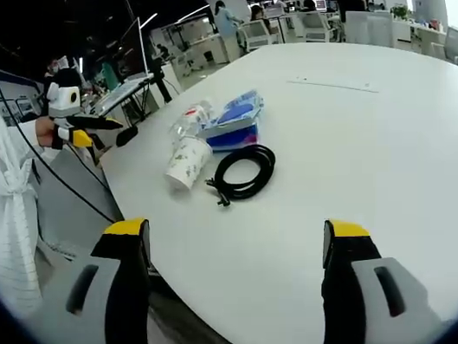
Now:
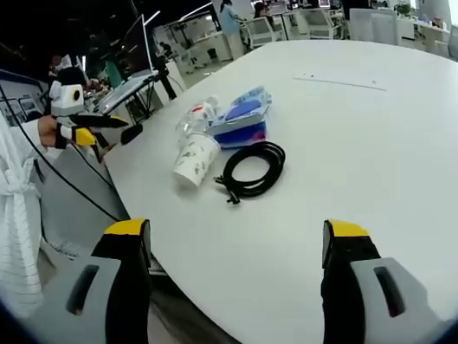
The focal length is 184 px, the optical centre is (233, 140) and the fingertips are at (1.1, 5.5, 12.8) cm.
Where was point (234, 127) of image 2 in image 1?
[226, 131]
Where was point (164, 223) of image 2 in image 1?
[159, 225]
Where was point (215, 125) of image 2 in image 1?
[207, 128]
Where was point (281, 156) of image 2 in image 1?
[272, 159]
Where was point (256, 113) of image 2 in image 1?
[247, 117]
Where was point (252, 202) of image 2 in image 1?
[242, 204]
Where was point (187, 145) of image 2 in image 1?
[180, 148]
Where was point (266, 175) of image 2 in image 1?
[256, 177]
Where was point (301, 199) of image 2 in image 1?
[292, 201]
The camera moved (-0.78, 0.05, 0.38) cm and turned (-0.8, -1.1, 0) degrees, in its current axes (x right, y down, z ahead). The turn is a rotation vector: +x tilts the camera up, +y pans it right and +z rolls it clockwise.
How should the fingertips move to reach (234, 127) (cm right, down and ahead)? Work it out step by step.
In image 1: (226, 131)
Lens distortion: small
Corrected for the turn = (226, 131) rotated by (0.8, 1.1, 0) degrees = (230, 128)
Shift in x = 230 - 234 = -4 px, too small to triangulate
Estimated depth ≈ 31.9 cm
Right of the camera ≈ 0.3 cm
Down from the camera ≈ -2.1 cm
Offset = (right, down, depth) - fingertips = (0.3, -2.1, 31.9) - (1.1, 5.5, 12.8) = (-0.8, -7.6, 19.1) cm
If I closed now, would that point be between the fingertips? no
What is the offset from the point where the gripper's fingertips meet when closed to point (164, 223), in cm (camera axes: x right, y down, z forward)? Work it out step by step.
In image 1: (159, 225)
Lens distortion: too large to triangulate
Estimated depth ≈ 26.4 cm
Right of the camera ≈ -11.2 cm
Down from the camera ≈ 13.8 cm
Offset = (right, down, depth) - fingertips = (-11.2, 13.8, 26.4) - (1.1, 5.5, 12.8) = (-12.3, 8.3, 13.6) cm
If I closed now, would that point be between the fingertips? no
